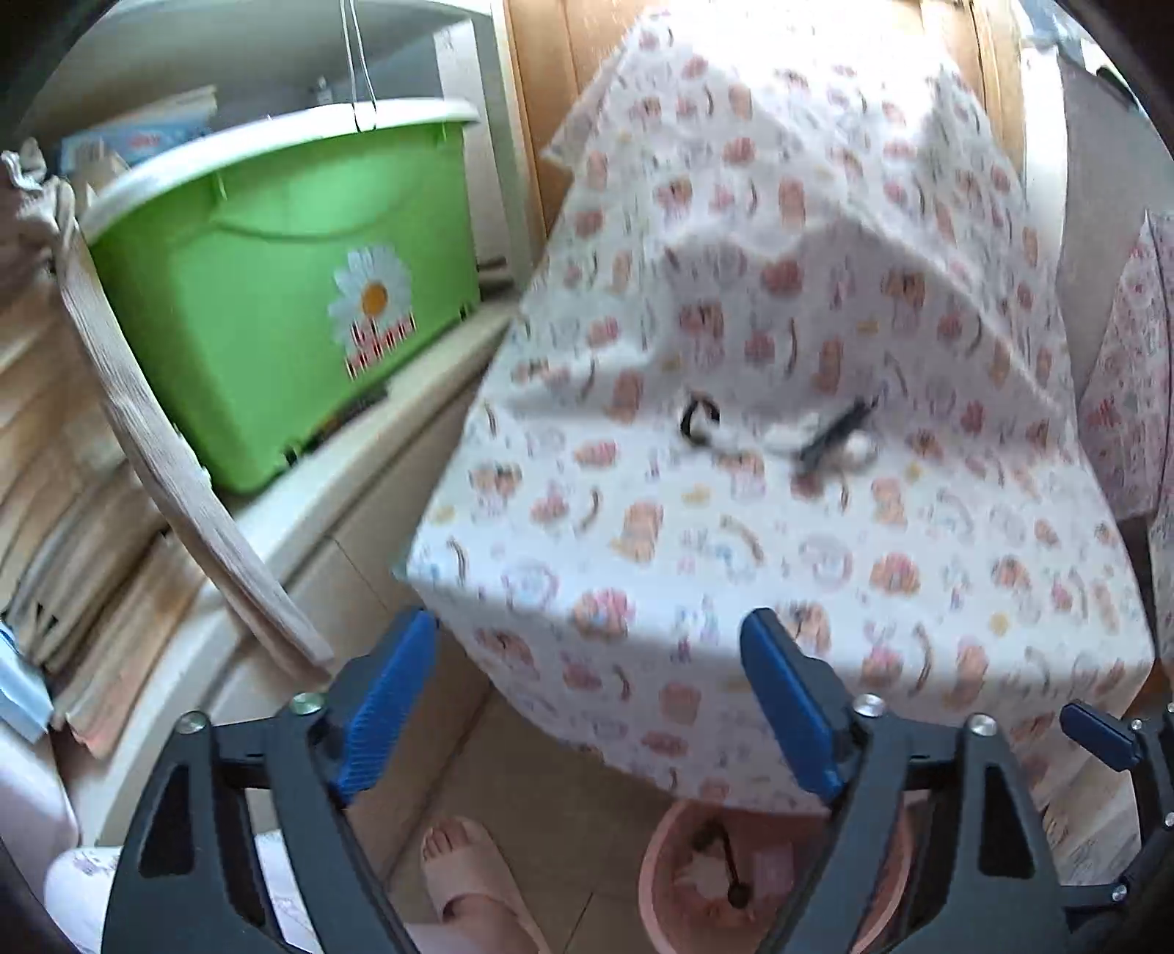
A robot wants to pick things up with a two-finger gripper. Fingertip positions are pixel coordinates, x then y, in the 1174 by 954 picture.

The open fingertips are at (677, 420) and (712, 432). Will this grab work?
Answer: Yes

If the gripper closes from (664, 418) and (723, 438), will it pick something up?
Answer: Yes

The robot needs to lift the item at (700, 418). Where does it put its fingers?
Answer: [[664, 422], [725, 434]]

